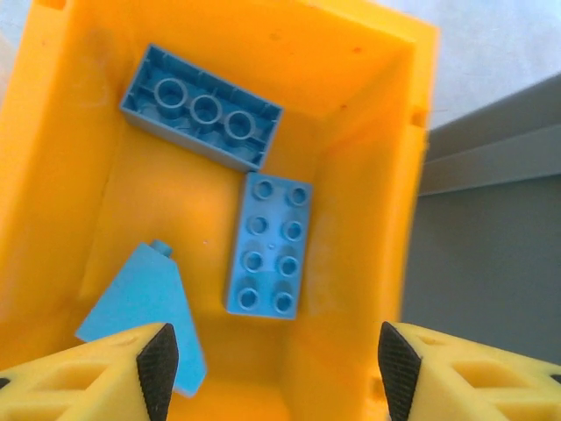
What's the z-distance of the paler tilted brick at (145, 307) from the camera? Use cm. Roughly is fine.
I'd say 13 centimetres.
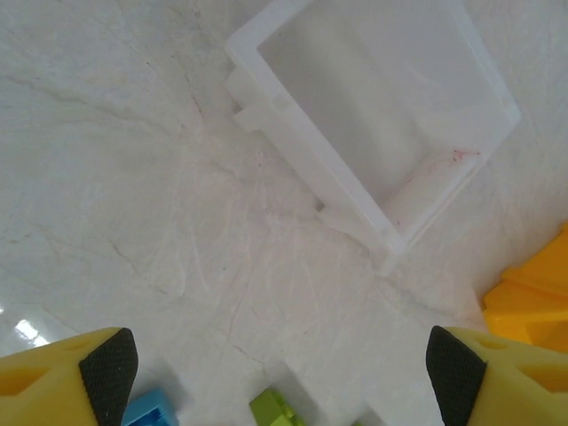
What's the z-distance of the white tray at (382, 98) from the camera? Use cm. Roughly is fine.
I'd say 27 centimetres.
